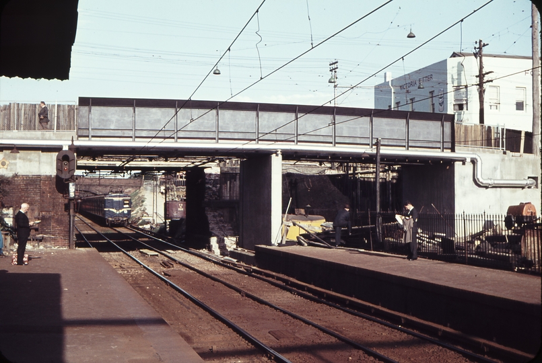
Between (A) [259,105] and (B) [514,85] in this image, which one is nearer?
(A) [259,105]

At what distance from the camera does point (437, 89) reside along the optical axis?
56281mm

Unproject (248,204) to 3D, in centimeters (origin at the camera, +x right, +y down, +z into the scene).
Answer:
(-119, 124, 3028)

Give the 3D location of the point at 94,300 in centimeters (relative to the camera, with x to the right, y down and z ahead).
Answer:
(-352, 238, 1130)

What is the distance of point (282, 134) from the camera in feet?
89.9

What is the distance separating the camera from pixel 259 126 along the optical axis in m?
27.1

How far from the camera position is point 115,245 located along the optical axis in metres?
33.7

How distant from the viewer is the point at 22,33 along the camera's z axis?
5984 millimetres

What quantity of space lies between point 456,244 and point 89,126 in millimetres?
16097

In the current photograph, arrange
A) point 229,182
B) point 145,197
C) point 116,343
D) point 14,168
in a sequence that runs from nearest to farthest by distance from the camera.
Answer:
point 116,343 → point 14,168 → point 229,182 → point 145,197

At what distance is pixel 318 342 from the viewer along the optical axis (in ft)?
32.2

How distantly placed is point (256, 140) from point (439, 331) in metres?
17.5

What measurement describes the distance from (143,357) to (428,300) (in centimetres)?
652

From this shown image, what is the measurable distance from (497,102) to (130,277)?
148 feet

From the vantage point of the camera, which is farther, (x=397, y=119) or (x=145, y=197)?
(x=145, y=197)

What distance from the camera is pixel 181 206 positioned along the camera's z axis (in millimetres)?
49844

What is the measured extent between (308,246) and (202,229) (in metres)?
12.0

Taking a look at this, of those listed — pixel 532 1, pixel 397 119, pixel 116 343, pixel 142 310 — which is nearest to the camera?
pixel 532 1

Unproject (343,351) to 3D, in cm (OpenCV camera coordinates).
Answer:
(116, 275, 916)

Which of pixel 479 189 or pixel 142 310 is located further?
pixel 479 189

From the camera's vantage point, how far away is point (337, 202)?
37.7m

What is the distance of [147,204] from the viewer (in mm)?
67938

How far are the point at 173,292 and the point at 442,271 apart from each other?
7.39m
